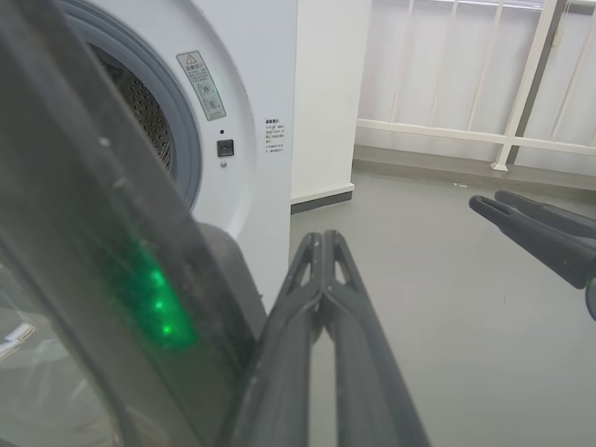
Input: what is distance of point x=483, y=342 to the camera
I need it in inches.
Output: approximately 30.7 inches
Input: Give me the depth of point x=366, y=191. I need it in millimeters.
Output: approximately 1483 millimeters
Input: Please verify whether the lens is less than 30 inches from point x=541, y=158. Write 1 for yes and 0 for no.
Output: 0
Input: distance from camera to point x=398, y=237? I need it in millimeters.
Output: approximately 1169 millimeters
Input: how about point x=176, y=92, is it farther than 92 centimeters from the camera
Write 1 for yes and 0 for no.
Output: 0
